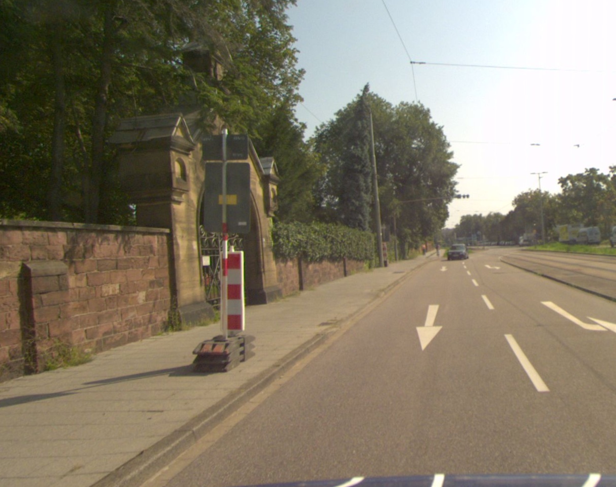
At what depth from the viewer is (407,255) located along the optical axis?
4897cm

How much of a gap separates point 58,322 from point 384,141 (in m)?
44.8

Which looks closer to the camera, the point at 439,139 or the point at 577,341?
the point at 577,341

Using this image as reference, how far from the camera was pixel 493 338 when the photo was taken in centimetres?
774

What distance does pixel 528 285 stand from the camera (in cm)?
1632

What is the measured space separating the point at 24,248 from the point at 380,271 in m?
21.1

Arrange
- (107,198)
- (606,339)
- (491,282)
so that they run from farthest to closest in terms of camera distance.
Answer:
(107,198) > (491,282) > (606,339)

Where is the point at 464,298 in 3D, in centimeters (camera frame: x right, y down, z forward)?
(487, 171, 1351)

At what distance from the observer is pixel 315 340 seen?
27.2 ft

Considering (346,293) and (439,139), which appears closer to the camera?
(346,293)

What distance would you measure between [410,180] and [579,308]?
3798 cm

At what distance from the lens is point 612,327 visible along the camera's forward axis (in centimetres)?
765

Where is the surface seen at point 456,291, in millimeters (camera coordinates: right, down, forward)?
(5291, 1692, 15456)

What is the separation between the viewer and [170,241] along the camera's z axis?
985 cm

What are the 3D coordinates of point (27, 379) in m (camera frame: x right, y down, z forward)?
(-3.23, 1.67, 6.89)

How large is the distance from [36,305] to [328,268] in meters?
14.2

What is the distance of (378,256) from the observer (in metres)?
32.0

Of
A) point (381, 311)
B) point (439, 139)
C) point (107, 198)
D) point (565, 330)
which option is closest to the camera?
point (565, 330)

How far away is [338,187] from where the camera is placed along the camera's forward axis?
4494 cm

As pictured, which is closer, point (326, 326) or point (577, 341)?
point (577, 341)

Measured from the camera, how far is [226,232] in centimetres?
1542

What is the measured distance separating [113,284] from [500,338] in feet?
21.2

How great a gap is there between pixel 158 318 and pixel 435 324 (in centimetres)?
528
